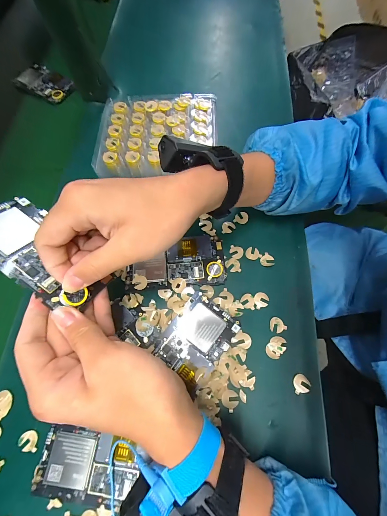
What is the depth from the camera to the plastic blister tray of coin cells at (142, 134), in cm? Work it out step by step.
Edges: (95, 144), (216, 136)
True size across the line of sight ≈ 17.7 cm
Apparent size = √((216 − 95)² + (144 − 136)²) = 121 px
Focal length ≈ 240 px
Depth = focal length × true size / apparent size = 240 × 17.7 / 121 = 35.1 cm
